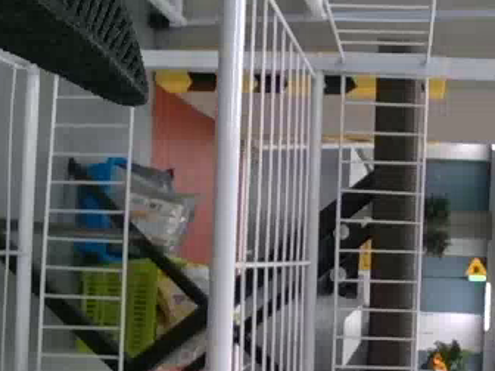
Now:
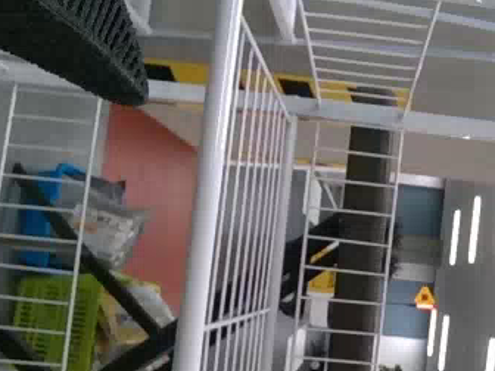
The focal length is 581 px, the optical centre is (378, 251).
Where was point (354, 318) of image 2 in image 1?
[392, 268]
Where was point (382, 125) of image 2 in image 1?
[406, 74]
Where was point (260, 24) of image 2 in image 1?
[289, 3]
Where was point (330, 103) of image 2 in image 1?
[353, 56]
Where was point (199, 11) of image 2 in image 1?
out of view
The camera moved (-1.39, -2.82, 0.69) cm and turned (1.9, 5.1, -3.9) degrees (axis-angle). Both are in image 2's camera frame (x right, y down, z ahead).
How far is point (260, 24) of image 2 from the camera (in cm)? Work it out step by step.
In image 1: (289, 3)
Lens distortion: small
Corrected for the turn = (289, 3) rotated by (-1.9, -5.1, 3.9) degrees = (253, 14)
Disparity in y = 14 - 24 = -10 px
Pixels from centre = 14 - 251 = -237 px
Depth = (focal length * move down - pixels from centre * move ahead) / disparity = (581 * (-2.82) - (-237) * 0.69) / (-10) = (-1638.42 - (-163.53)) / (-10) = -1474.89 / (-10) = 147.5 cm
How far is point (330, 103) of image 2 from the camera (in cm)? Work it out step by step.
In image 1: (353, 56)
Lens distortion: small
Corrected for the turn = (353, 56) rotated by (-1.9, -5.1, 3.9) degrees = (314, 73)
Disparity in y = 73 - 103 = -30 px
Pixels from centre = 73 - 251 = -178 px
Depth = (focal length * move down - pixels from centre * move ahead) / disparity = (581 * (-2.82) - (-178) * 0.69) / (-30) = (-1638.42 - (-122.82)) / (-30) = -1515.6 / (-30) = 50.5 cm
